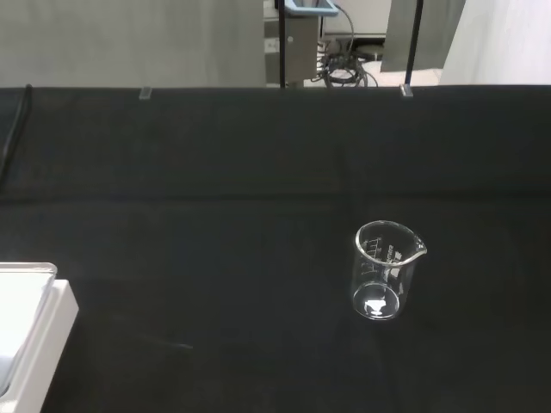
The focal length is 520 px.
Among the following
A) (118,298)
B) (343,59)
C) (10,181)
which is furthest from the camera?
(343,59)

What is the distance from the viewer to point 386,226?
59.7cm

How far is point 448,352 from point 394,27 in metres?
1.671

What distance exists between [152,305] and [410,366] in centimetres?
29.8

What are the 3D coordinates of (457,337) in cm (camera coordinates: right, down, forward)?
(19.8, 14.4, 58.4)

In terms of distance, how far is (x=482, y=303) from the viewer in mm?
620

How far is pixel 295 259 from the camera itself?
676 mm

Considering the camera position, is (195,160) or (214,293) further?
(195,160)

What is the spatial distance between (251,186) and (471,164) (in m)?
0.346

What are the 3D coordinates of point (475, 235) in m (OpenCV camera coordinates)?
(0.264, 0.038, 0.708)

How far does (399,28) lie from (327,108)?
3.888ft

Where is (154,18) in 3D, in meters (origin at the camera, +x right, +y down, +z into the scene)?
(-0.370, -0.567, 1.589)

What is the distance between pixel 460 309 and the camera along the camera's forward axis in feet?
2.013

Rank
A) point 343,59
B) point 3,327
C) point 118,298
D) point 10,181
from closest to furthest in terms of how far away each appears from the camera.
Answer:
1. point 3,327
2. point 118,298
3. point 10,181
4. point 343,59

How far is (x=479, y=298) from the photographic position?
62.6cm

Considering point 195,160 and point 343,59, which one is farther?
point 343,59

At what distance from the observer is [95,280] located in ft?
2.143

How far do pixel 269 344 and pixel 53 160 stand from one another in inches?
19.49

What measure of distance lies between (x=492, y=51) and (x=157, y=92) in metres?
0.995

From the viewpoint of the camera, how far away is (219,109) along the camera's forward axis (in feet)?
3.162

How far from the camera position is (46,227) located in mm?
728

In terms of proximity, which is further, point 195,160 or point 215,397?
point 195,160

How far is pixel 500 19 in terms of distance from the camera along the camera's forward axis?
4.747ft
